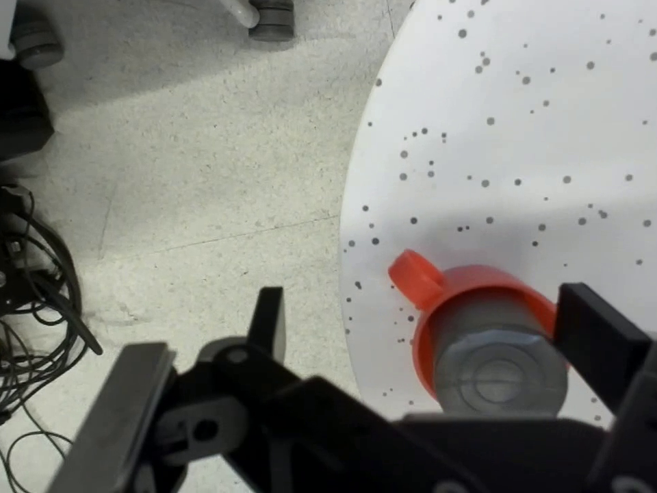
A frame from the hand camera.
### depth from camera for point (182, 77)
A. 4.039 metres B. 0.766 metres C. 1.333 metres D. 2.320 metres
B

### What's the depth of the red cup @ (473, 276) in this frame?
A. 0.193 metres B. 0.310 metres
A

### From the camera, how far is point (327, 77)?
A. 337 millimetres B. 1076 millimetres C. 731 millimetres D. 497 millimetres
C

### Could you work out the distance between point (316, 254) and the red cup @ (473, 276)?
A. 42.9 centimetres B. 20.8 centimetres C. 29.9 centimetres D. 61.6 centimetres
D

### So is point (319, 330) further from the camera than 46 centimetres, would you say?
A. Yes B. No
A

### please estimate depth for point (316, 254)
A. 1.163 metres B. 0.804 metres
B

